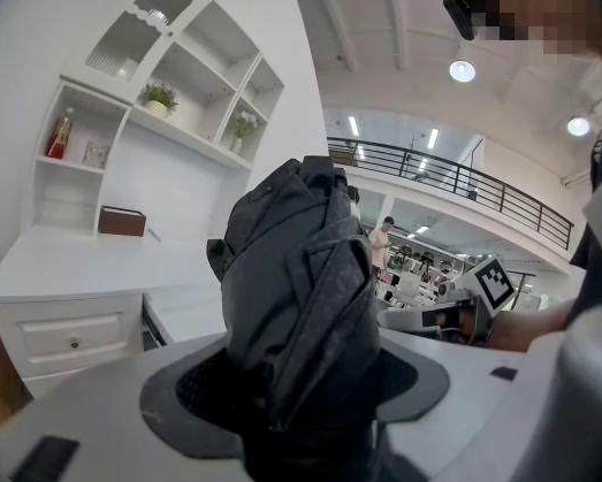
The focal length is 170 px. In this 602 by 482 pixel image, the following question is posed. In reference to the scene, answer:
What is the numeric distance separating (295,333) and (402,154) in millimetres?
5140

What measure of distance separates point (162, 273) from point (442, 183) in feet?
16.67

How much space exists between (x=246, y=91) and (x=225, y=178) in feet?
2.15

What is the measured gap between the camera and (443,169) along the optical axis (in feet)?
11.18

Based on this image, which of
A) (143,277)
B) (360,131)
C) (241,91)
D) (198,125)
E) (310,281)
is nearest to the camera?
(310,281)

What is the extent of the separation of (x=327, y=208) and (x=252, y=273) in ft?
0.16

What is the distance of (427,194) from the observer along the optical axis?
3.38 meters

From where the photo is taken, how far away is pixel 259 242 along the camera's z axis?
0.08 m

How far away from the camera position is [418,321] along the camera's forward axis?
0.17m

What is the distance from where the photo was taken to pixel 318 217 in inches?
3.40

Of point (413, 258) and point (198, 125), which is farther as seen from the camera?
point (413, 258)

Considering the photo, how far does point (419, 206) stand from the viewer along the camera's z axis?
139.80 inches

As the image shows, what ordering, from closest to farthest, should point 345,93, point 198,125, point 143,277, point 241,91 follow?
1. point 143,277
2. point 241,91
3. point 198,125
4. point 345,93

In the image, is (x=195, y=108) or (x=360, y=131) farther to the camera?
(x=360, y=131)

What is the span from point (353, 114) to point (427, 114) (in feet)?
7.44

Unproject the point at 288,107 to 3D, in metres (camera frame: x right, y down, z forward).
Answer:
(-0.109, -1.227, 1.356)

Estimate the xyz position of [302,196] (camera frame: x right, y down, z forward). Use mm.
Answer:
(1, -23, 88)

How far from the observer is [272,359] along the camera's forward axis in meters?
0.07

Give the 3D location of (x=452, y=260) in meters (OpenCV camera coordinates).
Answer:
(3.687, 0.469, 3.435)

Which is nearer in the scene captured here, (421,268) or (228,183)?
(228,183)

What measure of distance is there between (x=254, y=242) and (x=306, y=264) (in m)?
0.03

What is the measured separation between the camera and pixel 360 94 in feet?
13.50

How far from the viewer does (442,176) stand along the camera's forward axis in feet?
11.17
